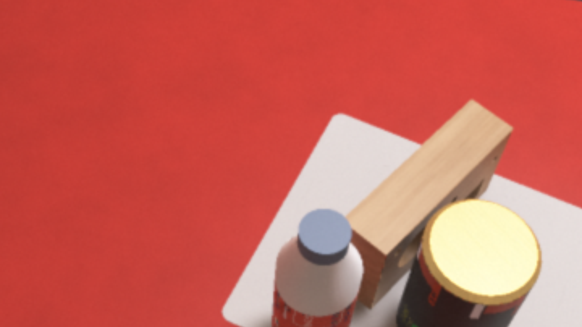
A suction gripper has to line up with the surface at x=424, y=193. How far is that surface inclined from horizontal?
0 deg

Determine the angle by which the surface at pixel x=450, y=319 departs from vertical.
0 deg

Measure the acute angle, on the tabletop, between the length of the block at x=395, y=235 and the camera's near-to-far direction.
39 deg

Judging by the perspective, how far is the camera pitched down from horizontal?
53 deg

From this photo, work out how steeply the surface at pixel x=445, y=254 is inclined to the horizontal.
0 deg

